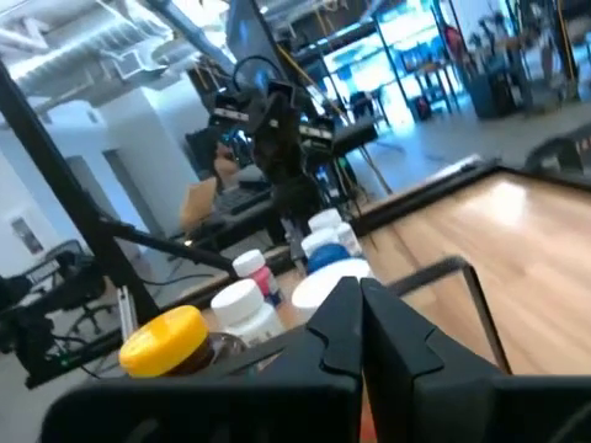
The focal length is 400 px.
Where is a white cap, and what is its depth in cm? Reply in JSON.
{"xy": [238, 300], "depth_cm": 33.1}
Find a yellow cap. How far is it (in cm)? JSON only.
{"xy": [164, 342], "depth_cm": 20.2}
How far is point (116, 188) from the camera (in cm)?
476.4
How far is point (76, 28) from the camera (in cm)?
426.4
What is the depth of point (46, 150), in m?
0.680
